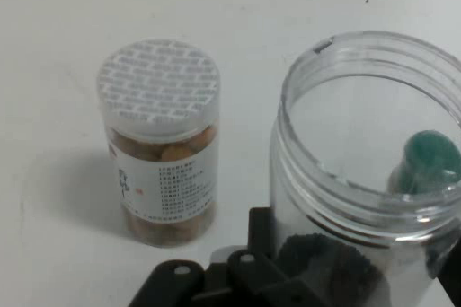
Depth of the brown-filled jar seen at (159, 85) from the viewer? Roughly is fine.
Approximately 28 centimetres.
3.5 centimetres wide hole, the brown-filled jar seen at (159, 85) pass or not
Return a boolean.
False
